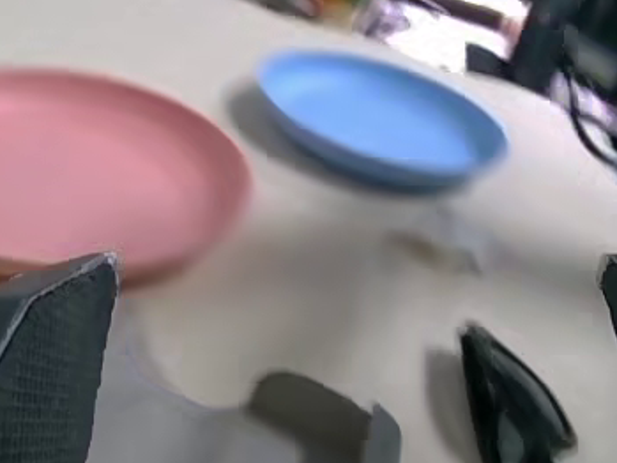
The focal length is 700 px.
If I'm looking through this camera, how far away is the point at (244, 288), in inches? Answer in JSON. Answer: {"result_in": 13.3}
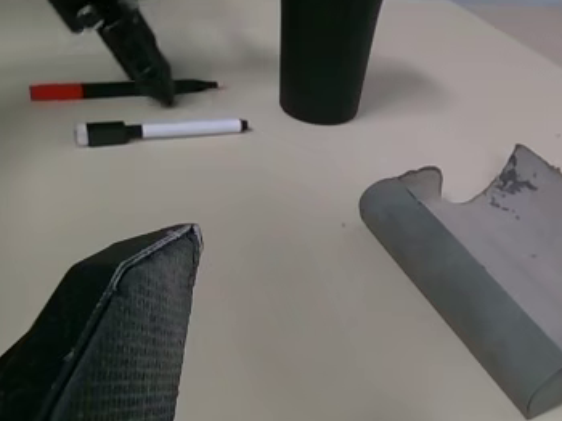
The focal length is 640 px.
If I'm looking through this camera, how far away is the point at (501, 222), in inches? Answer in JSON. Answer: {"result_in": 14.7}
